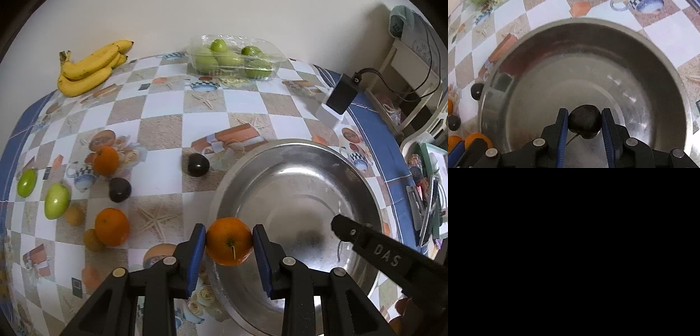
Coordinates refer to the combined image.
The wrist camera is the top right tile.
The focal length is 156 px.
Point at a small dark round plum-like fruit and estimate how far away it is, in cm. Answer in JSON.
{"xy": [584, 121], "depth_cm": 11.4}
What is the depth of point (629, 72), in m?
0.161
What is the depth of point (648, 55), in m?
0.138
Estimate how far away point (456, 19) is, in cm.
31.7
